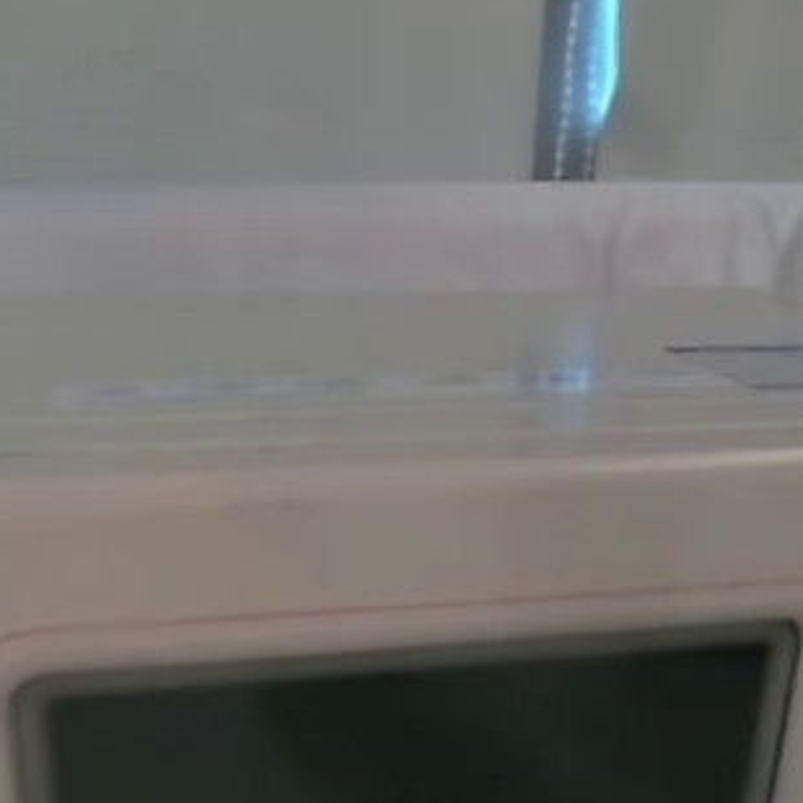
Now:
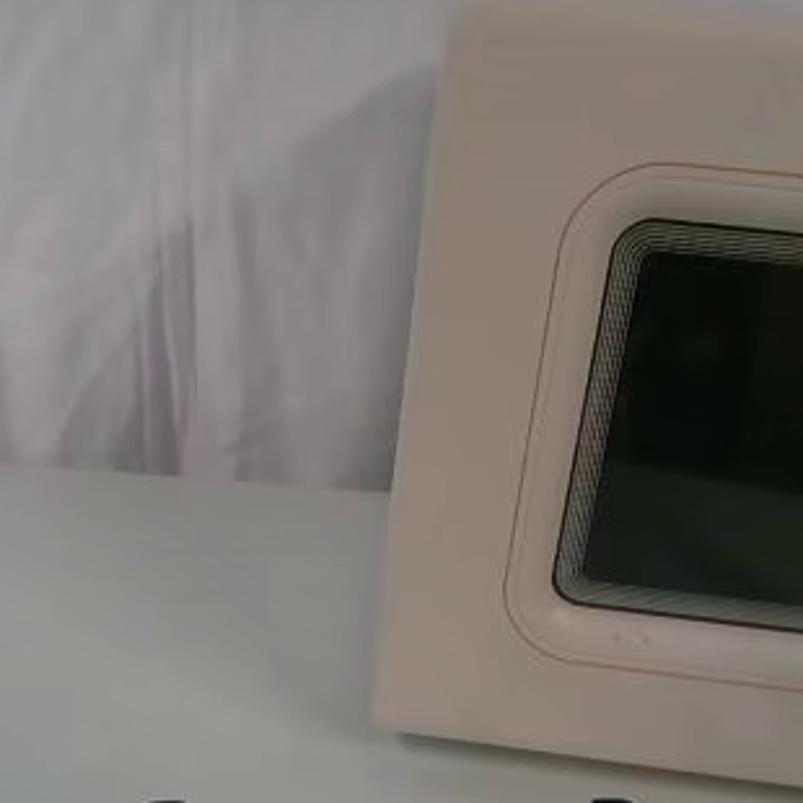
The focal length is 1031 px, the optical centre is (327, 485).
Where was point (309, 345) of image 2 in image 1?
out of view
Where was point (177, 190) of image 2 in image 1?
out of view
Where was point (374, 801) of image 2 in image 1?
out of view
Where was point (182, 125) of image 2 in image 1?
out of view
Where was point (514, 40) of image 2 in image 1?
out of view
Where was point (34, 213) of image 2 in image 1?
out of view
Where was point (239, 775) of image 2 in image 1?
out of view
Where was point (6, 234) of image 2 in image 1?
out of view
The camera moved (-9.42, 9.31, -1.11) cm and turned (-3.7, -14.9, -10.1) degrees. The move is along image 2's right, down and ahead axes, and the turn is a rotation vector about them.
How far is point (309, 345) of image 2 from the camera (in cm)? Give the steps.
Match in image 1: out of view, so can't triangulate
Depth ≈ 63.1 cm
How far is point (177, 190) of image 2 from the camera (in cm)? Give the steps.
Match in image 1: out of view, so can't triangulate
Depth ≈ 59.7 cm
